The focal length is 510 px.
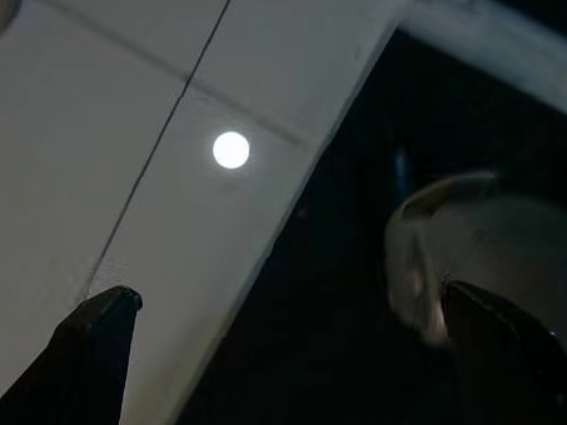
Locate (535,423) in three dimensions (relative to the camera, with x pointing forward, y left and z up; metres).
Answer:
(0.076, -0.037, -0.031)

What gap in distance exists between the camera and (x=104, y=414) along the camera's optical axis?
0.084 metres

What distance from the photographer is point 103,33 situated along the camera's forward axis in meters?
0.513

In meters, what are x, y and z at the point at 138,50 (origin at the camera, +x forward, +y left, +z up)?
(0.516, 0.146, 0.163)

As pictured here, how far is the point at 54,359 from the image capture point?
0.076 meters

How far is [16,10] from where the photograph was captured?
503mm

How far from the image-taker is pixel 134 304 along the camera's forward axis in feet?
0.347

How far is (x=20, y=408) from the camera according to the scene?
0.223ft

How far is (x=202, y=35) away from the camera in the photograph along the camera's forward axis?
515 mm

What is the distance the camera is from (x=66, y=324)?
0.083 meters

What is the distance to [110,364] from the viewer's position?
89 mm
